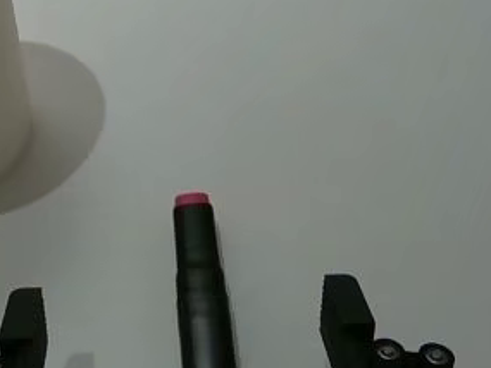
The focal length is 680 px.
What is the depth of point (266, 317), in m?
0.211
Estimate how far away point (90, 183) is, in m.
0.250
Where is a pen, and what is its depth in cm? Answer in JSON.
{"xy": [204, 329], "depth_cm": 19.4}
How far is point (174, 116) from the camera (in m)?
0.269
